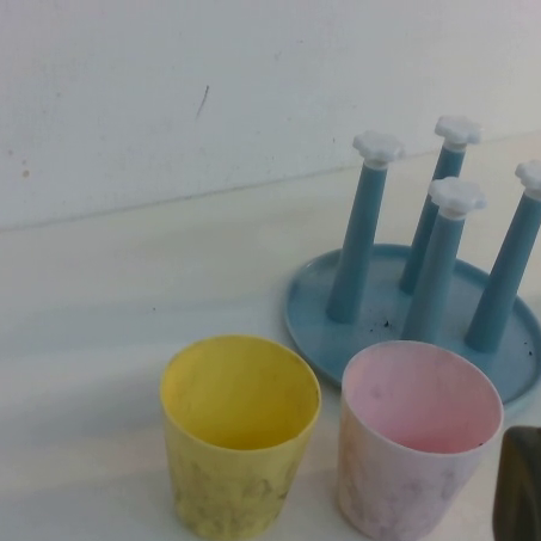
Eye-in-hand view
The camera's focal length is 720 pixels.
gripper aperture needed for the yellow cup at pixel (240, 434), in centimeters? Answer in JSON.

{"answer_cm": 6.7}

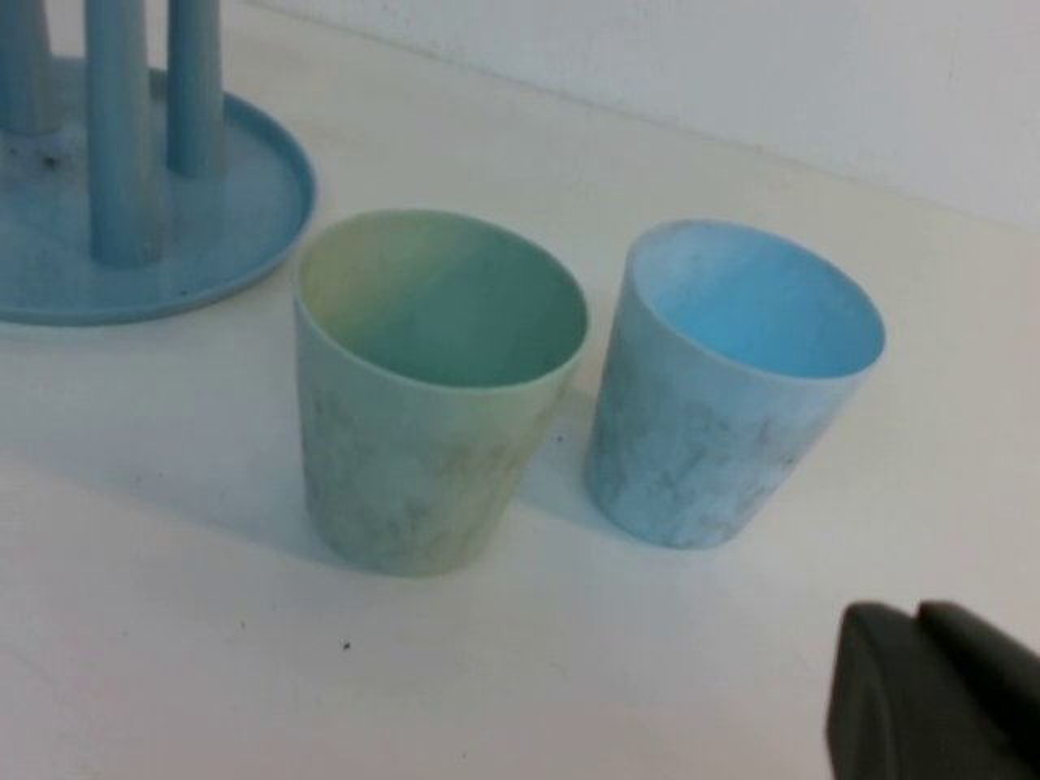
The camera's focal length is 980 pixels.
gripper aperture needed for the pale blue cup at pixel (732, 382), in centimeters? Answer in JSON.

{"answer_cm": 6.8}

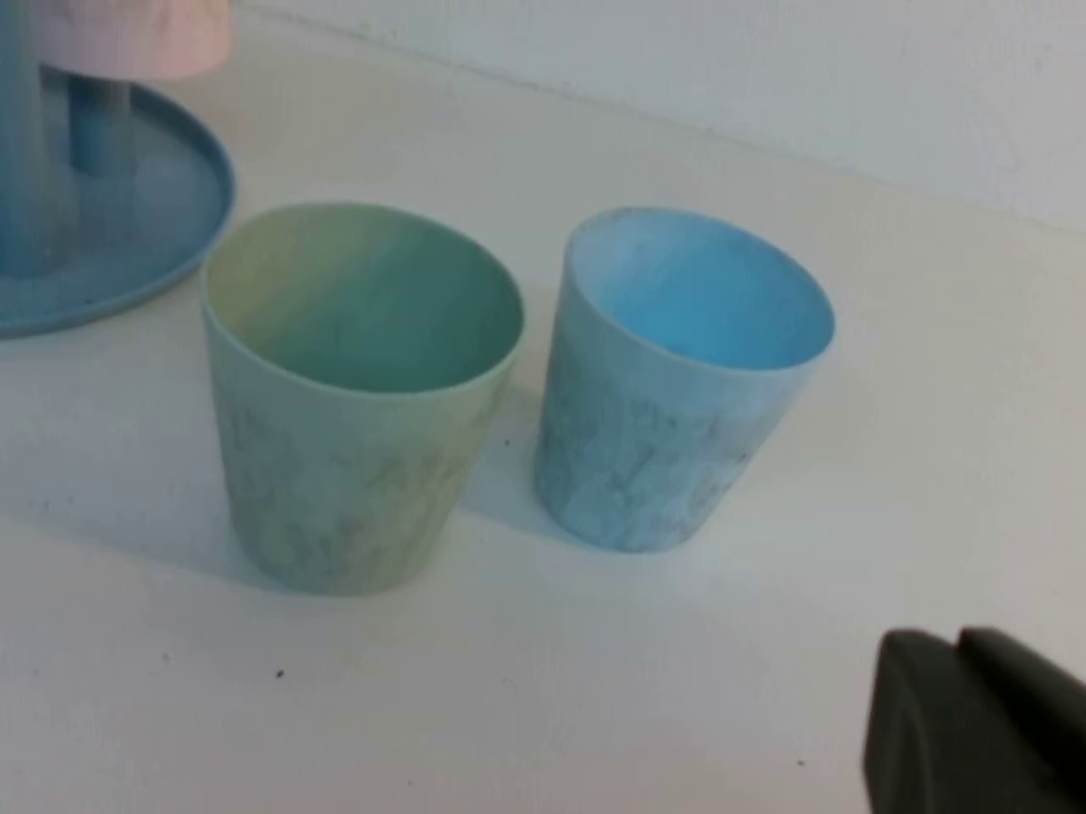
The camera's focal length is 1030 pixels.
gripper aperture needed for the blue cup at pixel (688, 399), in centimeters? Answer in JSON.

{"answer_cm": 6.8}

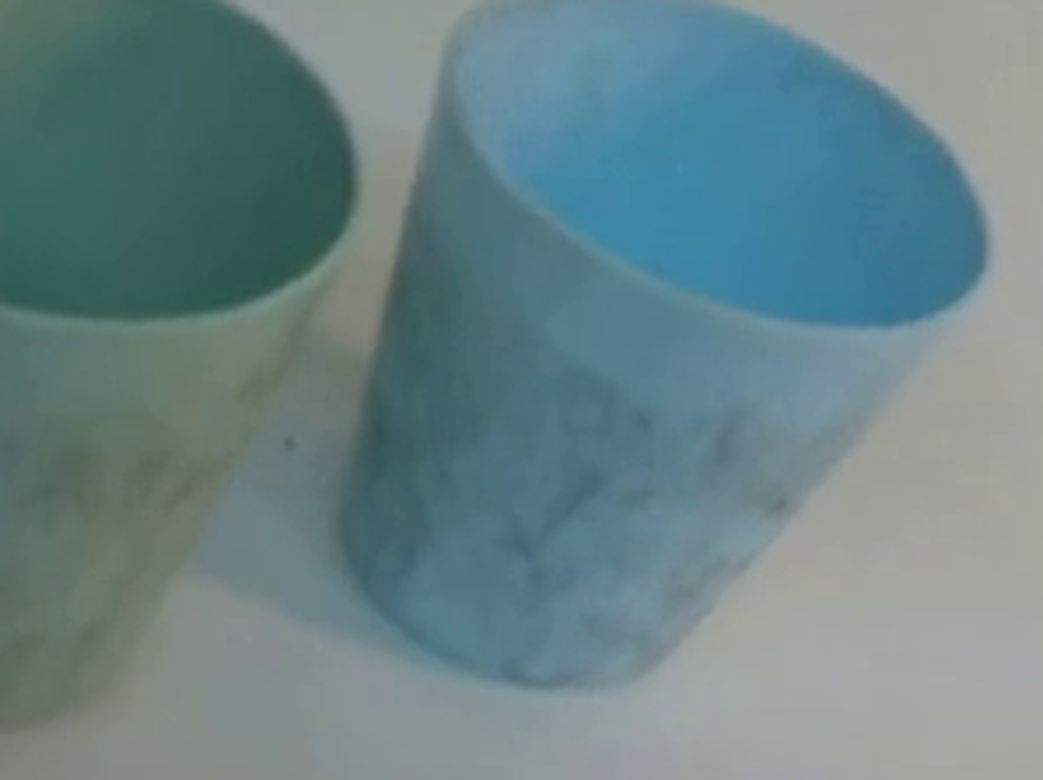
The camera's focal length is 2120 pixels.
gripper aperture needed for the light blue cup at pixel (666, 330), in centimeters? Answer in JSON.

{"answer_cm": 6.8}

